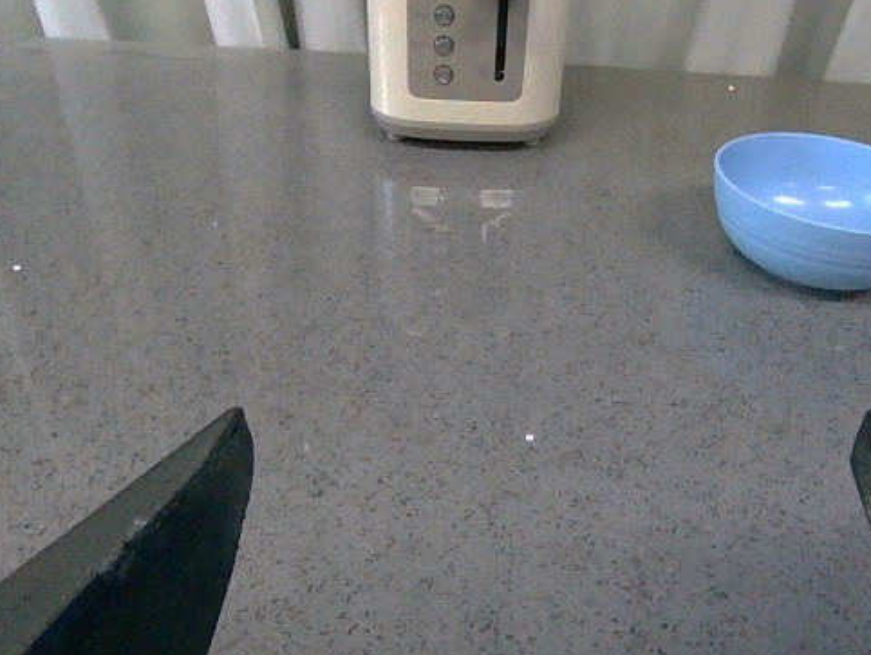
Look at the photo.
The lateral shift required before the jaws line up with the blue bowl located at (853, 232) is eighteen centimetres to the right.
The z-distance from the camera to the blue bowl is thirty-six centimetres.
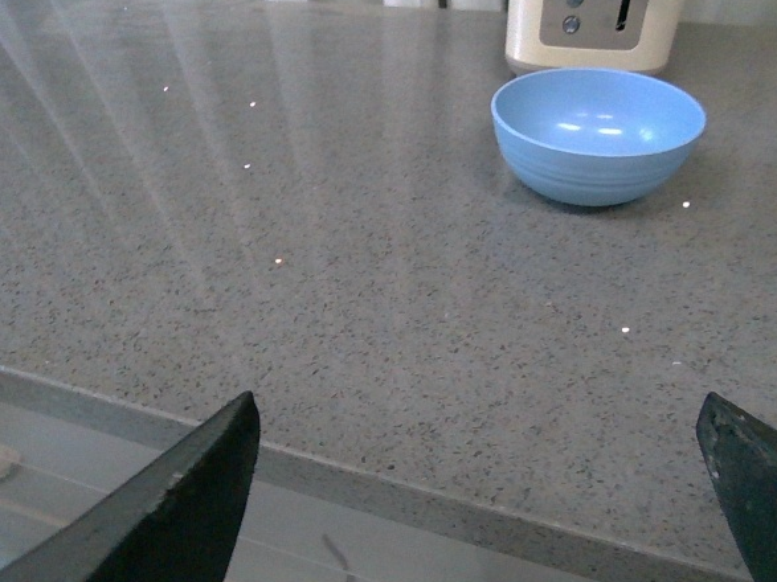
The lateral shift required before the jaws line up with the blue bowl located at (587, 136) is twelve centimetres to the right.
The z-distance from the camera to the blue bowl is forty-one centimetres.
